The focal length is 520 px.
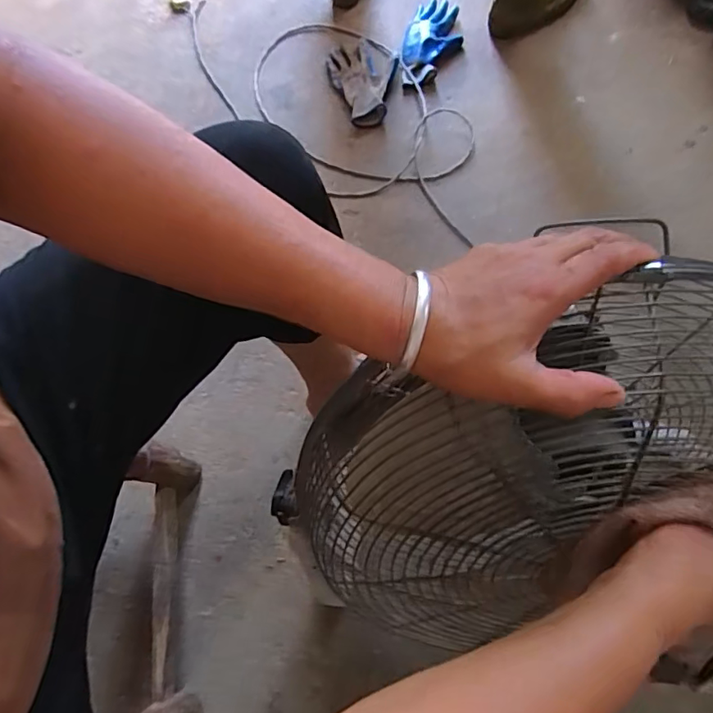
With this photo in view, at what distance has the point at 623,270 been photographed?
28.2cm

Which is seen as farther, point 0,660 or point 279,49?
point 279,49

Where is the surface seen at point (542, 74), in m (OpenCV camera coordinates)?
(0.386, -0.578, 1.039)

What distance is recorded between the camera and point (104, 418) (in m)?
0.487

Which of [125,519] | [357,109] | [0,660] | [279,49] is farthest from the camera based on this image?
[279,49]

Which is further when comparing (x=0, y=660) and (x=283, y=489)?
(x=283, y=489)

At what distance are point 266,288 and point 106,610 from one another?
714 millimetres

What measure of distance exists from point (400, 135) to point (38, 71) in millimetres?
837

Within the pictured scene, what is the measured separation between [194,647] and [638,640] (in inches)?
26.22

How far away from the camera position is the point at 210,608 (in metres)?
0.755

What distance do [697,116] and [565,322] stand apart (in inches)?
32.91

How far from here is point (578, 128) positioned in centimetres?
96.7

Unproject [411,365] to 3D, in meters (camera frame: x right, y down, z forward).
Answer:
(0.033, 0.005, 0.291)

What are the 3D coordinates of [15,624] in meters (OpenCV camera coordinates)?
(-0.204, 0.163, 0.335)

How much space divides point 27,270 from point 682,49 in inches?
47.74

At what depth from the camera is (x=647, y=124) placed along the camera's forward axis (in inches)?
36.91

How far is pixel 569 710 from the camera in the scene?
0.721ft

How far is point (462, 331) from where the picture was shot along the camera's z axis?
0.275 meters

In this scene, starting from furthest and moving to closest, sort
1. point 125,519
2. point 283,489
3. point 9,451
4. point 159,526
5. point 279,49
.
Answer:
point 279,49
point 125,519
point 159,526
point 283,489
point 9,451

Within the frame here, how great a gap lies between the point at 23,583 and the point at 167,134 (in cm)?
28.5

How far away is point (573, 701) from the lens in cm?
22.3

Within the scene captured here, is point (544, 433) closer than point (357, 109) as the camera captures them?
Yes

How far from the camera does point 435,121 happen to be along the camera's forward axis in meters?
0.995
